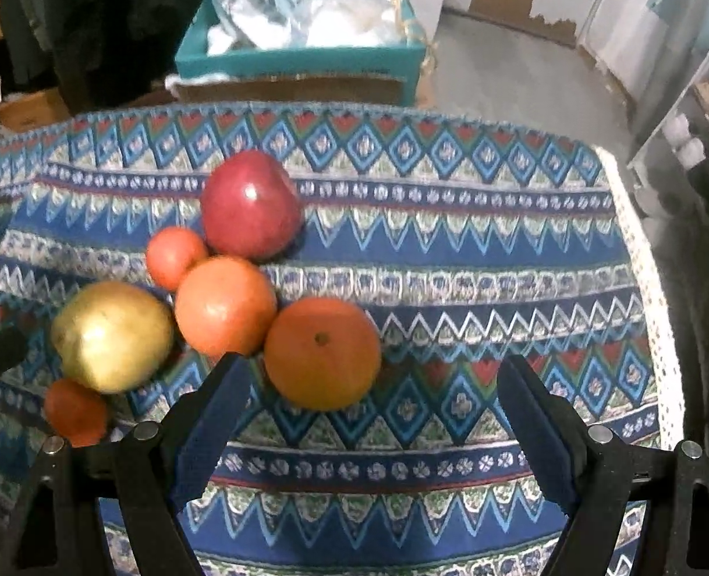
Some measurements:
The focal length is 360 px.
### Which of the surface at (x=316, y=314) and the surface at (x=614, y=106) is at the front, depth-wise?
the surface at (x=316, y=314)

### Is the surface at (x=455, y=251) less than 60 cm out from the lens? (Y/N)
Y

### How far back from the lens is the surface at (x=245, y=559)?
15.6 cm

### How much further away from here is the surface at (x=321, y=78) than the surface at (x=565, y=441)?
35.6 cm

